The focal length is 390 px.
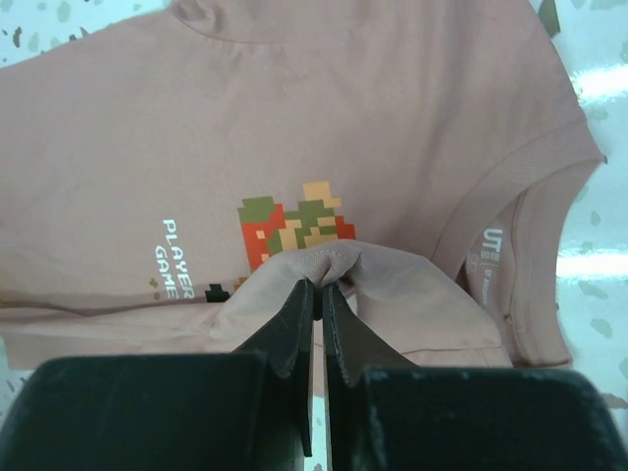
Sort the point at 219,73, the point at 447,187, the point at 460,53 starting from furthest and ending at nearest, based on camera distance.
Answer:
the point at 219,73 > the point at 447,187 > the point at 460,53

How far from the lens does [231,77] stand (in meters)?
0.293

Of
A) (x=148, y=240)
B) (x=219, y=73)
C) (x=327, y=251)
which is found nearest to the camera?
(x=327, y=251)

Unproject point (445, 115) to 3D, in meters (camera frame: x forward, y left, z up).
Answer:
(0.245, -0.079, 0.080)

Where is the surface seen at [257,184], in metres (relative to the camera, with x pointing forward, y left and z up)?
(0.310, 0.052, 0.045)

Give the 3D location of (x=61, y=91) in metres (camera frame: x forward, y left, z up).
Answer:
(0.361, 0.247, 0.142)

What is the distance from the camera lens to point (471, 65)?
0.232 metres

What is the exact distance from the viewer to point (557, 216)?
0.780 feet

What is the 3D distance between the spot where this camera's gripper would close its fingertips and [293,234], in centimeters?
16.3

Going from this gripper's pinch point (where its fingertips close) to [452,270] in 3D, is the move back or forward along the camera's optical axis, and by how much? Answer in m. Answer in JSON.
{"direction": "forward", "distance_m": 0.121}

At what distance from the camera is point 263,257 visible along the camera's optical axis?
328 mm

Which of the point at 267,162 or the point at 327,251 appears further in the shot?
the point at 267,162

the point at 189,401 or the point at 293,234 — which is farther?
the point at 293,234

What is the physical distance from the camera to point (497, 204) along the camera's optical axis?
0.249 meters

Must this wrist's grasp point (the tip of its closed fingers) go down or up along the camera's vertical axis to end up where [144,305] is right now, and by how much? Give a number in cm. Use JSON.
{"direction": "down", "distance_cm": 4.9}

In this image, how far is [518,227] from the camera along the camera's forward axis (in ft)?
0.813

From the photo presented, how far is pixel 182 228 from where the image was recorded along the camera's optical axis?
1.154ft

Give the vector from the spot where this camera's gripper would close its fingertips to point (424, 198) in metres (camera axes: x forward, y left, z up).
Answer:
(0.115, -0.072, 0.047)

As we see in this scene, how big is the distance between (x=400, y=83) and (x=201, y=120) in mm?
162

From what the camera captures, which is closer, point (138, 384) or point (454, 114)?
point (138, 384)

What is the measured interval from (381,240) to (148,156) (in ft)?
0.723

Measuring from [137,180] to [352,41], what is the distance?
0.753ft

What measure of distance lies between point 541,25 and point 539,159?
0.075 metres

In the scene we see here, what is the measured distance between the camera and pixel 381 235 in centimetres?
28.4

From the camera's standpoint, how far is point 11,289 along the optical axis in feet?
1.598

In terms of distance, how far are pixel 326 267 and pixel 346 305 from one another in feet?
0.109

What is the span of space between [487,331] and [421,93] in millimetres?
163
